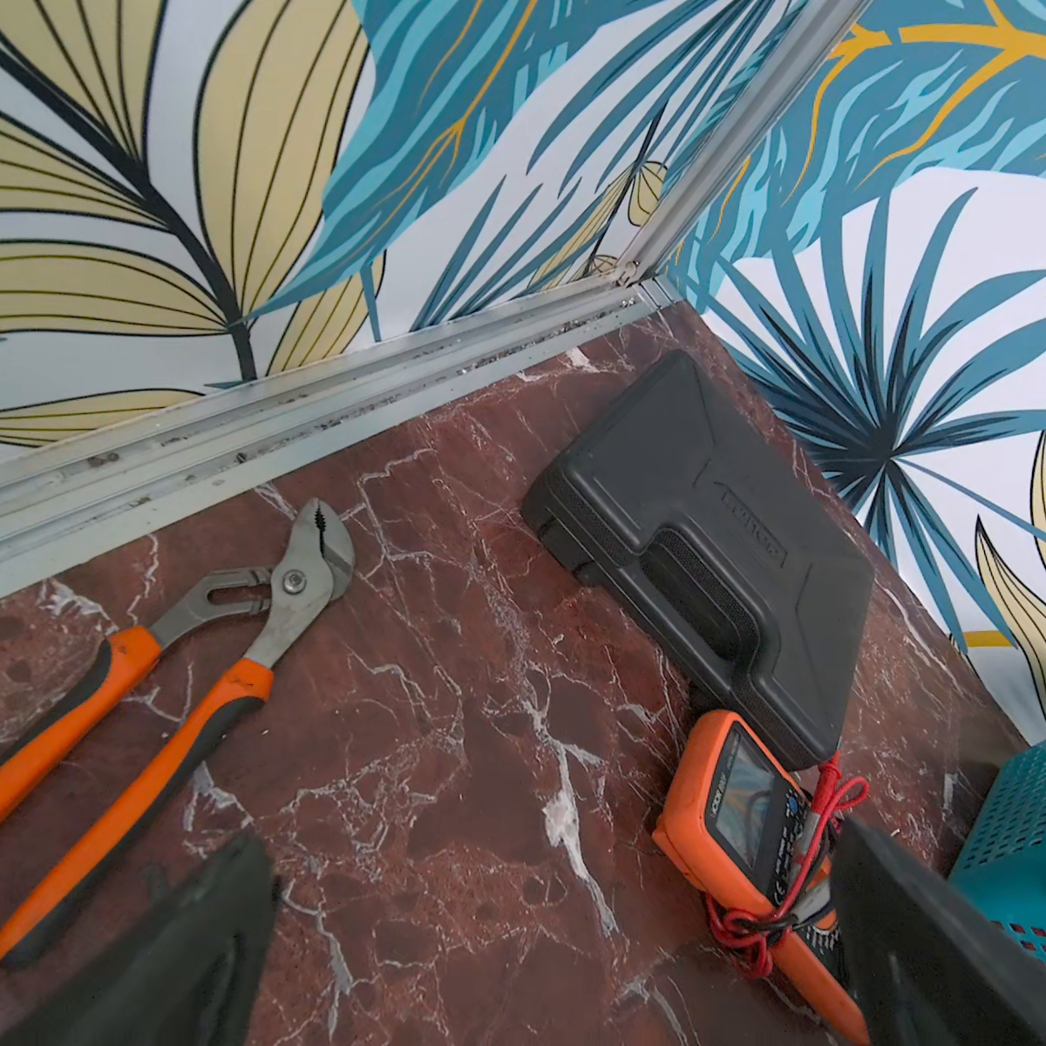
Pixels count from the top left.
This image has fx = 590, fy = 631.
greater camera distance (the orange multimeter, the teal basket): teal basket
width (the black hard case seen at column 675, row 513) (cm): 22.6
est. distance the black hard case seen at column 675, row 513 to the teal basket seen at column 1019, row 873 (cm): 32.0
